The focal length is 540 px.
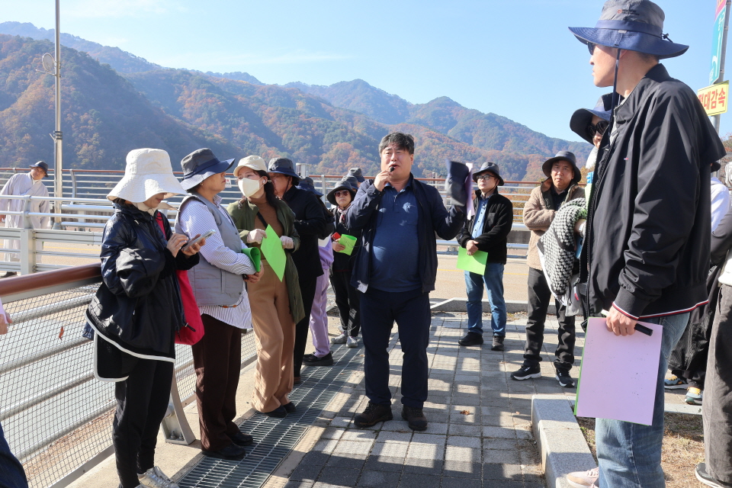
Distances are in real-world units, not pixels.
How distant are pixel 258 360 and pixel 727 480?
3068mm

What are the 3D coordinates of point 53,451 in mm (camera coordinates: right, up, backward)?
(-1778, -1183, -3096)

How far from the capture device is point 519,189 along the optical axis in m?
18.4

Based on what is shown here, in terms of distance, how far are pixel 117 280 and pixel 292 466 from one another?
164cm

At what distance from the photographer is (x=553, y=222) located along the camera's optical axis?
268 centimetres

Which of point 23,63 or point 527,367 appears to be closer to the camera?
point 527,367

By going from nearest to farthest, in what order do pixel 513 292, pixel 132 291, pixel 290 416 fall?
pixel 132 291 → pixel 290 416 → pixel 513 292

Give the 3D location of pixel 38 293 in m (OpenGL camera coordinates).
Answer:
(-1.49, -0.23, -2.48)

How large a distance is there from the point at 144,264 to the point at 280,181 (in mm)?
2434

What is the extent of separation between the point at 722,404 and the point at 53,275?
11.2ft

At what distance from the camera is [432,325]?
7.27m

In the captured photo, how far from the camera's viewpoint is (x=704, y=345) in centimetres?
361

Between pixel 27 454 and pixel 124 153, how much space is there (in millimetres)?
71665

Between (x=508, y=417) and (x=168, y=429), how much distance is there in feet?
8.27

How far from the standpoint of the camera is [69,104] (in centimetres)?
7031

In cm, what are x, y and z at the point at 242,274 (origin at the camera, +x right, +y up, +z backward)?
(-82, -20, -358)

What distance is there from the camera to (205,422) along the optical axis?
3539 mm

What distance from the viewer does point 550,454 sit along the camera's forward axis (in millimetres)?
3168

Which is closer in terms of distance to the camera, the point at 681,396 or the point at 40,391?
the point at 40,391

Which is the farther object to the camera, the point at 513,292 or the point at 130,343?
the point at 513,292

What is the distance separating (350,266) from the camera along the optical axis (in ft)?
20.7

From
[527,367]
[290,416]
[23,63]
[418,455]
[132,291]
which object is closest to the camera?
[132,291]

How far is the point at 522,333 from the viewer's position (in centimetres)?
681
